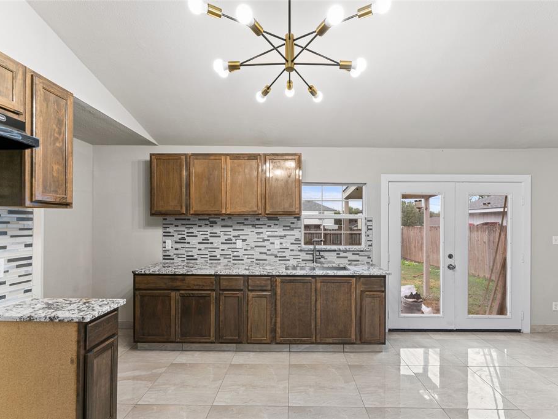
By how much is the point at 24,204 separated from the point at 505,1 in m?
3.32

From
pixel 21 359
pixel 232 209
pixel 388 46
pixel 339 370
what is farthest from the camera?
pixel 232 209

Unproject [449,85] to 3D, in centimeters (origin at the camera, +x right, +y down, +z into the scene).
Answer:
(158, -115, 306)

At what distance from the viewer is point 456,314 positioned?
4.26 meters

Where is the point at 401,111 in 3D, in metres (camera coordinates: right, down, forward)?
(1.30, -1.03, 3.50)

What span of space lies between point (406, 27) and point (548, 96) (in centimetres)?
184

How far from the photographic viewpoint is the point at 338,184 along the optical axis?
4.39m

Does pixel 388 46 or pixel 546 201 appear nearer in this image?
pixel 388 46

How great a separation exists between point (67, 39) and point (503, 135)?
4496mm

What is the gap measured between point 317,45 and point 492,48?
4.56ft

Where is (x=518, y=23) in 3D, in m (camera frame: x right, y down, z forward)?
(1.72, -1.34, 2.35)

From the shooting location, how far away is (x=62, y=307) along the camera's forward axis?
7.09 ft

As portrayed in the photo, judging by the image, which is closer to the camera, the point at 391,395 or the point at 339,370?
the point at 391,395

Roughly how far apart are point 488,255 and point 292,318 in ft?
8.99

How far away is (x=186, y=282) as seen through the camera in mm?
3686

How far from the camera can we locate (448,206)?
430 centimetres

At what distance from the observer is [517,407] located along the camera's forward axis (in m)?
2.51

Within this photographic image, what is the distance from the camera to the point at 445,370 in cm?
314

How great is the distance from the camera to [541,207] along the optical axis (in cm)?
426

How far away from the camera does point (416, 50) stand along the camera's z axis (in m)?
2.66

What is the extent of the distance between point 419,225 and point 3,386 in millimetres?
4215

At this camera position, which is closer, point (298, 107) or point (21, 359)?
point (21, 359)

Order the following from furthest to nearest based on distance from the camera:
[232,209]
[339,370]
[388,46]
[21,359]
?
[232,209]
[339,370]
[388,46]
[21,359]
